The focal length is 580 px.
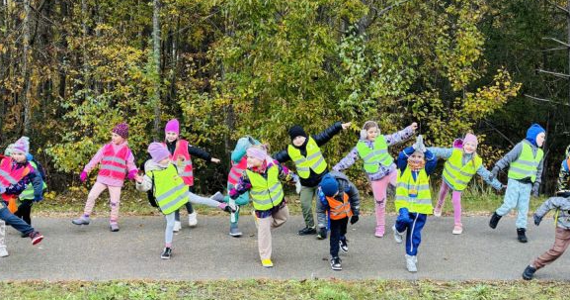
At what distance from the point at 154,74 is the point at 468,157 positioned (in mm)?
7987

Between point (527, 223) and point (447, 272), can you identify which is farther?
point (527, 223)

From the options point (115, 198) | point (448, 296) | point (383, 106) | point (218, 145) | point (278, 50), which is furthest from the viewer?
point (218, 145)

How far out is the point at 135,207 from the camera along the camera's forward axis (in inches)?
490

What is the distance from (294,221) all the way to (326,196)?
10.5ft

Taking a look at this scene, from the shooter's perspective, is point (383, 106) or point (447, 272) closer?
point (447, 272)

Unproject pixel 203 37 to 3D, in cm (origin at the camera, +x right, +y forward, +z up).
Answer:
(-273, 1960, 381)

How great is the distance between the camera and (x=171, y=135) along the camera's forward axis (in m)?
9.55

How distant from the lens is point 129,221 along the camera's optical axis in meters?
10.7

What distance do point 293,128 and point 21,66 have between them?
9.88 meters

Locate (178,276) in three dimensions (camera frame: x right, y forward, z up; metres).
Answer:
(-1.36, 7.45, -1.62)

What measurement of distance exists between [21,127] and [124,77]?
3389 mm

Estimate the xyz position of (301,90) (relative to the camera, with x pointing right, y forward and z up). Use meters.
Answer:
(0.36, 12.39, 1.27)

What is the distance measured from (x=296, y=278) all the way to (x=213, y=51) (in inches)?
394

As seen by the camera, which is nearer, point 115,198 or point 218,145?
point 115,198

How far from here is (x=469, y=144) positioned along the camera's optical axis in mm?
9080

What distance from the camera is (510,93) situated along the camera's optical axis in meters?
16.2

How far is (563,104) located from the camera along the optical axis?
18.2 metres

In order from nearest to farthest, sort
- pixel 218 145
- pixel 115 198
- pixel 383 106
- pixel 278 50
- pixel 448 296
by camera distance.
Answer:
pixel 448 296 < pixel 115 198 < pixel 278 50 < pixel 383 106 < pixel 218 145

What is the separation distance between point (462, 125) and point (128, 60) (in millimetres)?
9044

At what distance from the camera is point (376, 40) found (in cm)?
1400

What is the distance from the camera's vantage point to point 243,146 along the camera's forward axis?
30.3 feet

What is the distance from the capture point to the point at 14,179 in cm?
873
